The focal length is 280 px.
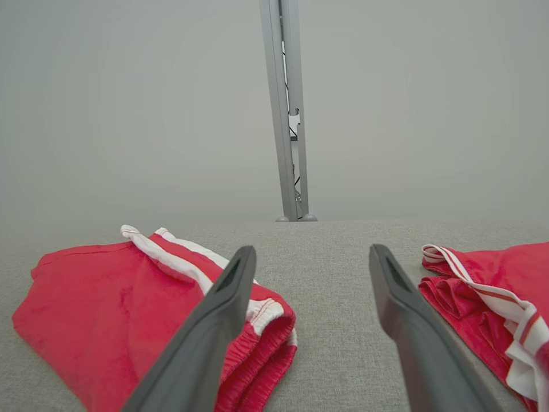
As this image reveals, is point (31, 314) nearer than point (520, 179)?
Yes

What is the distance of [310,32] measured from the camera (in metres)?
0.550

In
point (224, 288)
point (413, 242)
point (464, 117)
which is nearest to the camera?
point (224, 288)

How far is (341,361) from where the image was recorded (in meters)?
0.198

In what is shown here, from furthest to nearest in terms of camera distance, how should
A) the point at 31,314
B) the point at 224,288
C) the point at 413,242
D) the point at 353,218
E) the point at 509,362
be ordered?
the point at 353,218 → the point at 413,242 → the point at 31,314 → the point at 509,362 → the point at 224,288

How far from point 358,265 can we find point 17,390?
301mm

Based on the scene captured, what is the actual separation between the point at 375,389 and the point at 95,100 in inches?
30.45

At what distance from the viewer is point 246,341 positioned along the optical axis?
6.79 inches

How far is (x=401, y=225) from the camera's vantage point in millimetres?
384

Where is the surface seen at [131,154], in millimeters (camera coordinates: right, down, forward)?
(-343, -124, 716)

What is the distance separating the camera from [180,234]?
1.393ft

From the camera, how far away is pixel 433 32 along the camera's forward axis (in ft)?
1.651

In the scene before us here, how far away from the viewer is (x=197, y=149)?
2.262 ft

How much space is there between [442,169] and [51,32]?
906 mm

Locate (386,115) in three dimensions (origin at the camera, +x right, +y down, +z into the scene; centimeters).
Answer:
(24.3, -19.6, 58.6)

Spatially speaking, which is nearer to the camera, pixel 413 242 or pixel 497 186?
pixel 413 242

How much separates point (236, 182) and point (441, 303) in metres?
0.559

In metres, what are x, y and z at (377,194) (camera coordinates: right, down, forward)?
(0.254, -0.026, 0.666)

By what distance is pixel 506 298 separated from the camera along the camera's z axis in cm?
17.2

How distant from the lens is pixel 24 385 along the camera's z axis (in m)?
0.217

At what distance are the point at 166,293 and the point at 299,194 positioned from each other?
49.6 centimetres

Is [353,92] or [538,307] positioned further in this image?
[353,92]

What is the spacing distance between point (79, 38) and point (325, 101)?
0.537m
